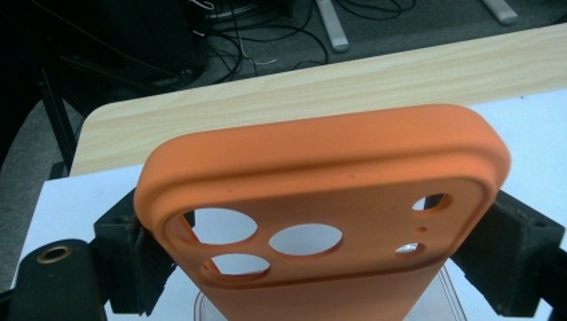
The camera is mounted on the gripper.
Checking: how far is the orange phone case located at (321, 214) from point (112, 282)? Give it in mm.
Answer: 53
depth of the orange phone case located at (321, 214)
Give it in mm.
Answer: 61
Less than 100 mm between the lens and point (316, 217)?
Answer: Yep
